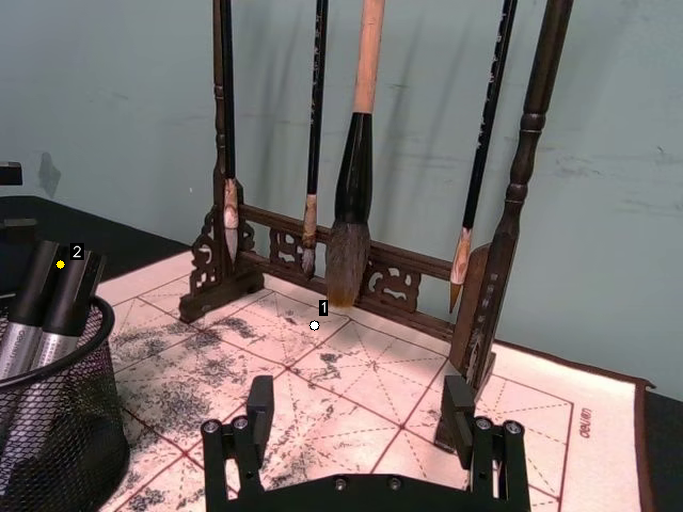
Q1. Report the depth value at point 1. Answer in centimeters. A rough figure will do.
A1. About 40 cm

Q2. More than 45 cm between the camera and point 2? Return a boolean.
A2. False

